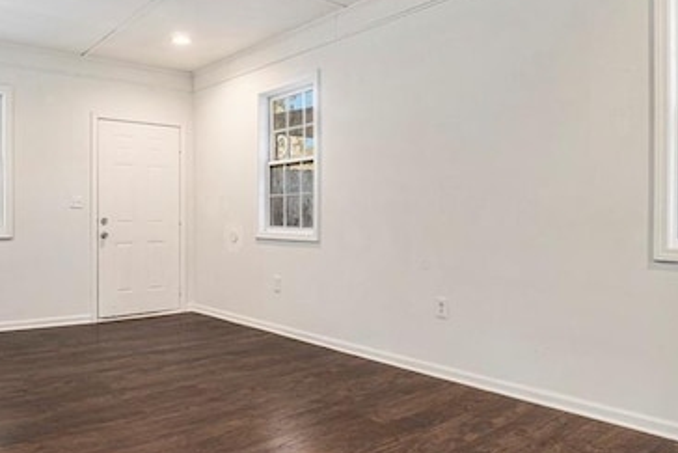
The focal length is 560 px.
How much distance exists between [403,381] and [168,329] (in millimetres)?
2548

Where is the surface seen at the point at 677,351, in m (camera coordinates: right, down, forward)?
(1.61, 0.60, 2.82)

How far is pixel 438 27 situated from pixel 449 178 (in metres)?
1.01

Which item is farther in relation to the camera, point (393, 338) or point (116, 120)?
point (116, 120)

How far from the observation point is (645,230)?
2.90 m

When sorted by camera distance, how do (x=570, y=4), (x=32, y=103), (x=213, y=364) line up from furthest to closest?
(x=32, y=103), (x=213, y=364), (x=570, y=4)

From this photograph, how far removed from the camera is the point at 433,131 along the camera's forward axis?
12.5 ft

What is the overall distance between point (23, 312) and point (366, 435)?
3.94 m

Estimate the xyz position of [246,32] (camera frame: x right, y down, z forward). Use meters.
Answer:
(-0.83, -1.72, 4.89)

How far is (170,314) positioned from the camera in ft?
19.5

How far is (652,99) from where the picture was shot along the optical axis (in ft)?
9.37

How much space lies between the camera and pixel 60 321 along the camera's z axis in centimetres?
530

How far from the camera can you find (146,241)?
5870mm

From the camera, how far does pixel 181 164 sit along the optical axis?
6117 mm

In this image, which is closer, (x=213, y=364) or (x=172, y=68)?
(x=213, y=364)

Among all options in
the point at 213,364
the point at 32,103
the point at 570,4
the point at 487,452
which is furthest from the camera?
the point at 32,103

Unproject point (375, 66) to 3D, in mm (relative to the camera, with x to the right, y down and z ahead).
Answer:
(257, -1197, 4190)

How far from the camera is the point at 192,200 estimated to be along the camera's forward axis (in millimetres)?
6193

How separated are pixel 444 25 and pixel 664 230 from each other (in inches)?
72.4

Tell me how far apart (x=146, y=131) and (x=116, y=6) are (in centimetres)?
185

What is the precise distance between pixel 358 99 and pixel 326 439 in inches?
102

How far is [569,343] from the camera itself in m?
3.18

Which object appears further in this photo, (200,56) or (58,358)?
(200,56)
